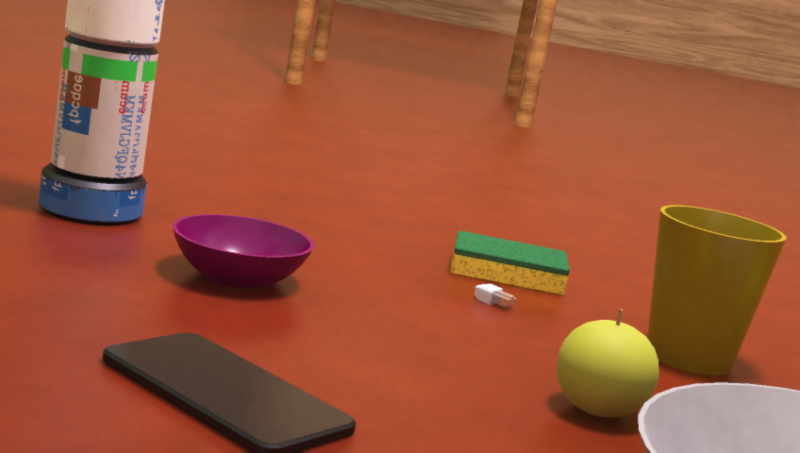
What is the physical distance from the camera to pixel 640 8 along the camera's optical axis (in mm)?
3914

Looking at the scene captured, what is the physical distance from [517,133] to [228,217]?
0.98 metres

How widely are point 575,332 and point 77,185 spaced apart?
42.8 cm

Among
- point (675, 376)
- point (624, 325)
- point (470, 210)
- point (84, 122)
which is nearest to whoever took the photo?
point (624, 325)

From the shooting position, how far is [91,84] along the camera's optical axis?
935 millimetres

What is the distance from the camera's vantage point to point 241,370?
27.58 inches

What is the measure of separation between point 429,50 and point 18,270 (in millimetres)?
2161

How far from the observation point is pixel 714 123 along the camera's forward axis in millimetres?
2489

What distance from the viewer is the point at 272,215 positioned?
1095 millimetres

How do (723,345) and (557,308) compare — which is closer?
(723,345)

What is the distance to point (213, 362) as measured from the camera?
2.310ft

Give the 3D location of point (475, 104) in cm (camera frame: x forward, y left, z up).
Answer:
(210.0, -13.3, 21.4)

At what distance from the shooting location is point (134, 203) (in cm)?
97.7

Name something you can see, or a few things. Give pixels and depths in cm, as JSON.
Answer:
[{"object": "can", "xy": [91, 199], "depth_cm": 95.2}, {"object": "bowl", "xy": [242, 242], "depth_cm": 93.3}]

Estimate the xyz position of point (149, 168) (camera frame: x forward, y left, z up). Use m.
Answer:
(1.188, 0.249, 0.058)

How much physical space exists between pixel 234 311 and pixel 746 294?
0.36m

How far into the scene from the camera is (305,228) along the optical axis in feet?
3.51

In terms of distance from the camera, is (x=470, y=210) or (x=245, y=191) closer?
(x=245, y=191)
